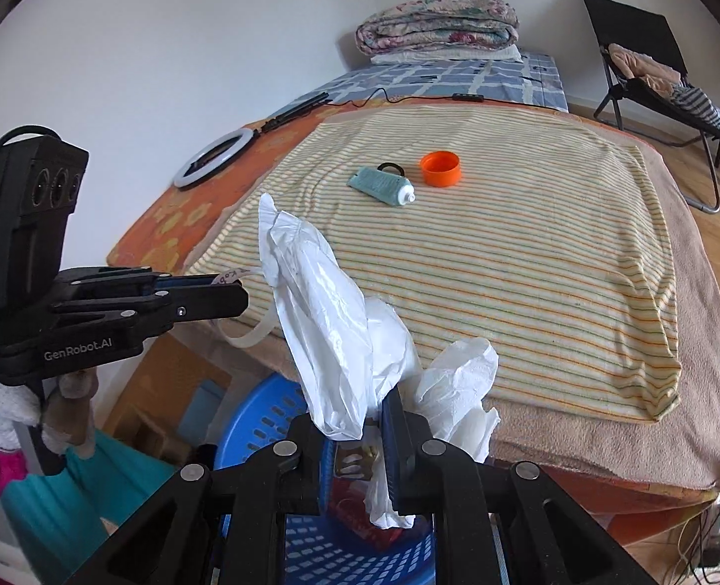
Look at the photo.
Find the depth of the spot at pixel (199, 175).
roughly 24.2 inches
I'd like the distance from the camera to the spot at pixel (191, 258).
roughly 15.1 inches
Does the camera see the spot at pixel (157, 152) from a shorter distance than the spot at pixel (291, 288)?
no
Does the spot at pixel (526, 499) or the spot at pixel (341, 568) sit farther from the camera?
the spot at pixel (341, 568)
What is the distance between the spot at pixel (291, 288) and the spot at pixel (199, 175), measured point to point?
roughly 27.2 inches
